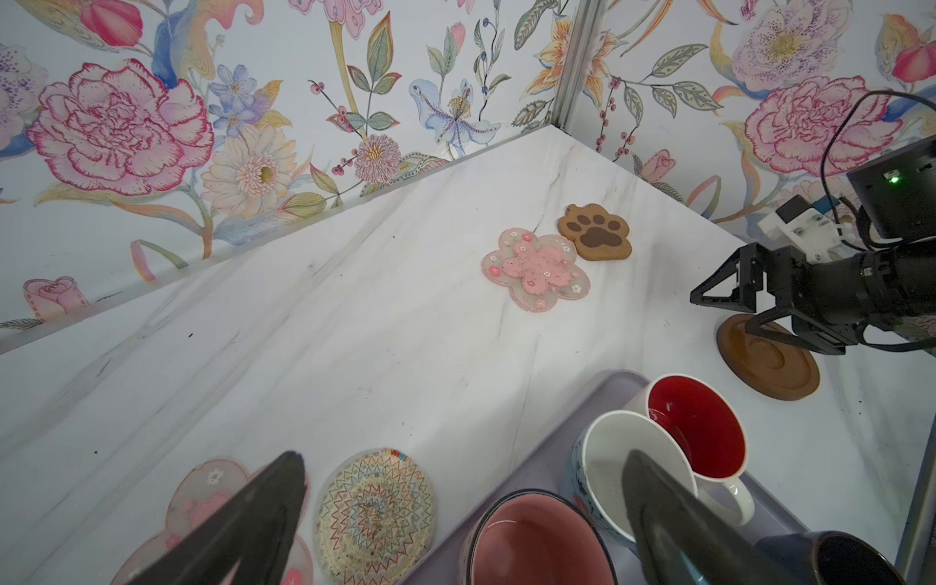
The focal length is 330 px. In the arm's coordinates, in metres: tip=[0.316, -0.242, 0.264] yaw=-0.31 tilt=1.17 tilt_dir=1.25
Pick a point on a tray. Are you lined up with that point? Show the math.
Tray: at (583, 400)
Where the gripper would land if lowered vertically: (449, 547)
Offset right in the image ~ 0.145 m
Offset up in the image ~ 0.120 m
Image right, in the arm's axes = (cos(yaw), sin(yaw)) = (cos(-0.31), sin(-0.31)) = (0.952, -0.305)
Image up, in the arm's axes = (-sin(yaw), cos(yaw)) = (0.305, 0.952)
Move = offset right * image right + offset up * image up = 0.145 * (0.952, -0.305) + 0.120 * (0.305, 0.952) = (0.175, 0.070) m
Goal = tip + move = (0.316, -0.242) + (0.175, 0.070) = (0.491, -0.172) m
Length of the move = sqrt(0.175**2 + 0.070**2) = 0.188 m
Lined up (within 0.02 m)? 0.188 >= 0.02, so no
